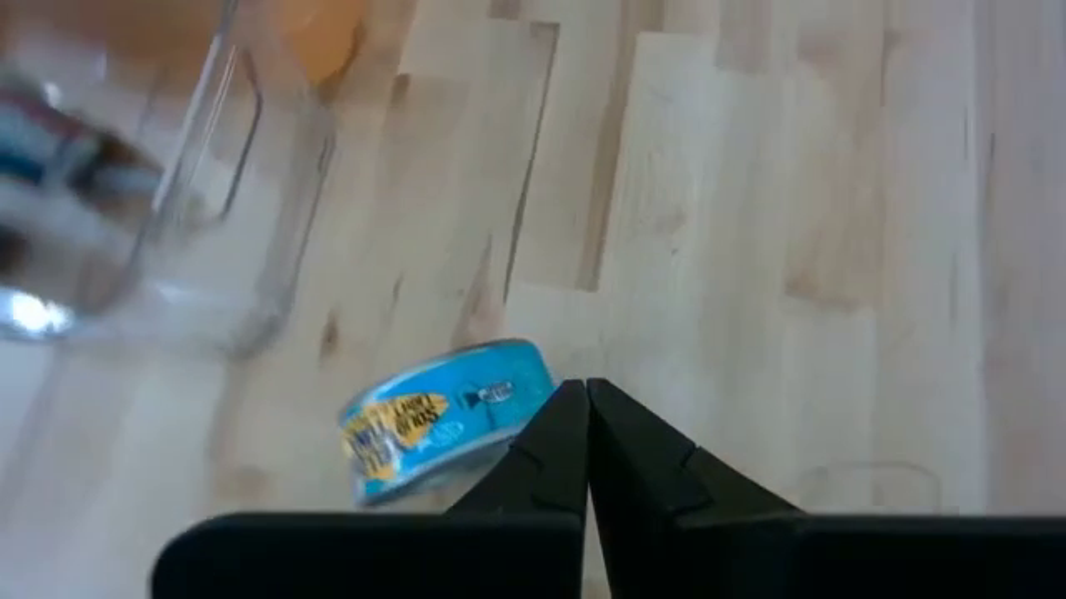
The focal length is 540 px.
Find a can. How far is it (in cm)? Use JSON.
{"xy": [437, 421], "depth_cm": 17.1}
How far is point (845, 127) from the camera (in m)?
0.278
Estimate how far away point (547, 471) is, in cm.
6.7
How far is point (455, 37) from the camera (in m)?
0.310
